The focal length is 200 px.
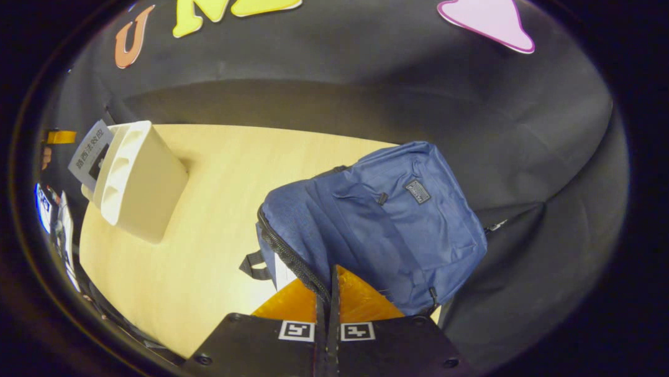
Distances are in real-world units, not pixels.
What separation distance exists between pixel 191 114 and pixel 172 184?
0.977 feet

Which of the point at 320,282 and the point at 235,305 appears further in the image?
the point at 235,305

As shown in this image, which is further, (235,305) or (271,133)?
(271,133)

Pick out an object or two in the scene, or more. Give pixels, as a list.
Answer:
- bookshelf [141, 185]
- blue schoolbag [392, 223]

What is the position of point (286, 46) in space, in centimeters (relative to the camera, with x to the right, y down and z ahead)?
(-8.1, -29.1, 27.7)

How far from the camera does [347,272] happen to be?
5.22 inches

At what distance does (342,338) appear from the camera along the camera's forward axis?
2.29 inches

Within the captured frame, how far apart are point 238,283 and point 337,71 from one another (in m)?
0.481

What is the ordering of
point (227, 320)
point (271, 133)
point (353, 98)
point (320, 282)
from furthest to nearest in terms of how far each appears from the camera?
point (271, 133), point (353, 98), point (320, 282), point (227, 320)

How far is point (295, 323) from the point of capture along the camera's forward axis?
6.7cm

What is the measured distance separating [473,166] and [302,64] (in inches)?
18.61

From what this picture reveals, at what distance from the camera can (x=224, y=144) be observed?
1.592ft

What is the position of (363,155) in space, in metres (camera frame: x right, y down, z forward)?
(0.069, -0.091, 0.479)

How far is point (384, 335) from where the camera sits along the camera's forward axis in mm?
59

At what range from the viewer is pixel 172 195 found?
14.22 inches

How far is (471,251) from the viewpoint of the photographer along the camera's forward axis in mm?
187

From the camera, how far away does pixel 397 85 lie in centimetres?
32.4

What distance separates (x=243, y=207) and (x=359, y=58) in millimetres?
394
